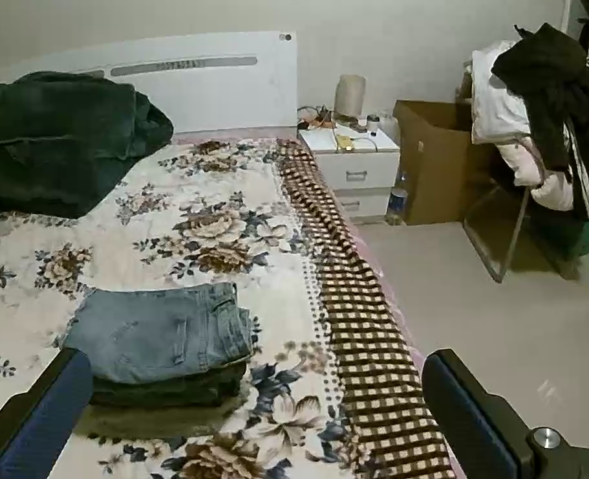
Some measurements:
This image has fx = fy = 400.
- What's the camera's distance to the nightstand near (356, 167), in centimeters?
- 194.2 cm
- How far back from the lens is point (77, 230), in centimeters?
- 118.0 cm
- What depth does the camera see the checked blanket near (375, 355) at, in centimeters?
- 87.4 cm
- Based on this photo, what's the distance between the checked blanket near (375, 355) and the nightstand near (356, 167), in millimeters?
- 1239 mm
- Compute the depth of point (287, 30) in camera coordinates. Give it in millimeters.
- 1775 mm
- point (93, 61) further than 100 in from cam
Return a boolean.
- false
